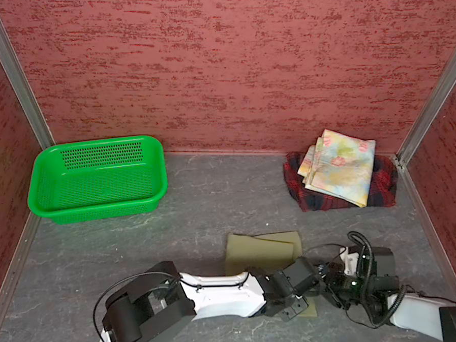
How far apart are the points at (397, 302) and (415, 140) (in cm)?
76.7
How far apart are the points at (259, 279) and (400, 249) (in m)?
0.56
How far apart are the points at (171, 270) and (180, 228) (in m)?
0.52
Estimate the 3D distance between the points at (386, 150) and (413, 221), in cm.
29.3
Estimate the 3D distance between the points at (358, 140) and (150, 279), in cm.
86.3
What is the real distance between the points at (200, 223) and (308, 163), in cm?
37.5
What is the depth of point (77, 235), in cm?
103.4
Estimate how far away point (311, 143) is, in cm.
121.2
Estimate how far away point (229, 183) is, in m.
1.17
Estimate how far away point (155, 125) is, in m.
1.18
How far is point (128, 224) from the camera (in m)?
1.06
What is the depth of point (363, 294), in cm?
73.5
